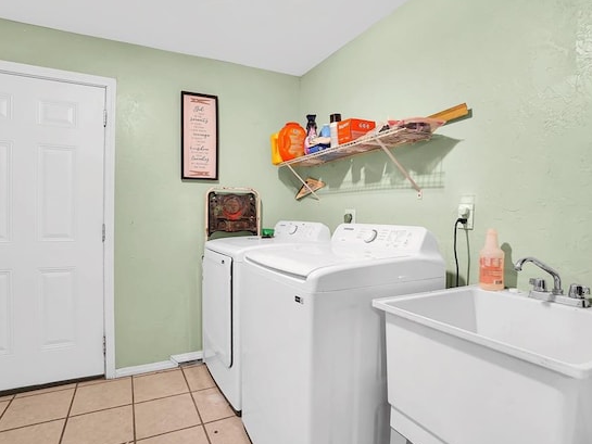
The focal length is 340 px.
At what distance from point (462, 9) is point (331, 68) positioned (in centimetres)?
104

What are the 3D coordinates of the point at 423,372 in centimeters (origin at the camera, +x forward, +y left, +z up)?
(107, -39, -47)

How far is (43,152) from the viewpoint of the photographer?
2.06m

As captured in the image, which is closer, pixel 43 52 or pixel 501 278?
pixel 501 278

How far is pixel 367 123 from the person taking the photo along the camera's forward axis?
1.94m

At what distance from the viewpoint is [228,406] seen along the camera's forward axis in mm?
1972

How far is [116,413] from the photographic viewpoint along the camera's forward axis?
1856mm

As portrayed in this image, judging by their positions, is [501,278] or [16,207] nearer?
[501,278]

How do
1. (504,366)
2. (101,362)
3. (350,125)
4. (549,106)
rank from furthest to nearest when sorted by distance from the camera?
(101,362) > (350,125) > (549,106) > (504,366)

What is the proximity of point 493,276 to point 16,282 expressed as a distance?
2600mm

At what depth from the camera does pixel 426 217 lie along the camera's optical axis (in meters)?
1.77

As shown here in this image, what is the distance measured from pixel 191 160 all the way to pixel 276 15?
3.69 ft

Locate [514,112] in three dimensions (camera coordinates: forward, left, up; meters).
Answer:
(1.39, -0.86, 0.44)

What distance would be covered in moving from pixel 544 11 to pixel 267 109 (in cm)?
189

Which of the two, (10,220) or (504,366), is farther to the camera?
(10,220)

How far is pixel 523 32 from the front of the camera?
136 cm

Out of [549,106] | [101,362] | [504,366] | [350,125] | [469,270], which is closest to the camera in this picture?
[504,366]

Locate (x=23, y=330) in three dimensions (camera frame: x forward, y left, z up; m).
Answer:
(2.02, 1.72, -0.69)

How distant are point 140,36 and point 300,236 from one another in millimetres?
1733

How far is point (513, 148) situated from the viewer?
1.39 m

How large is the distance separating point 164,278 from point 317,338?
1619 millimetres

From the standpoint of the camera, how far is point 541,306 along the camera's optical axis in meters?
1.17

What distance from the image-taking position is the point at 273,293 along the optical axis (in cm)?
139
